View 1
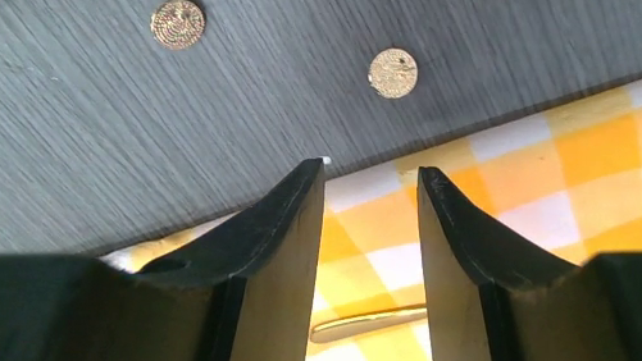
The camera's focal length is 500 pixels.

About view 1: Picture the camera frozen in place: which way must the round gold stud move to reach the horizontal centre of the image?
Right.
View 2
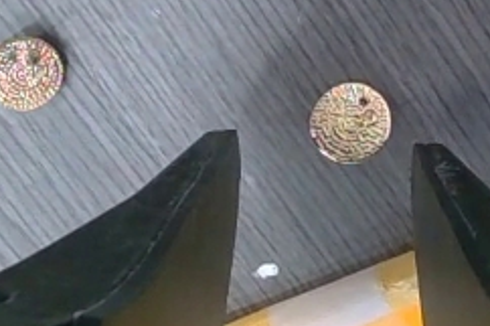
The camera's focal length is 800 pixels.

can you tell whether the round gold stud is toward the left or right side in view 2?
Right.
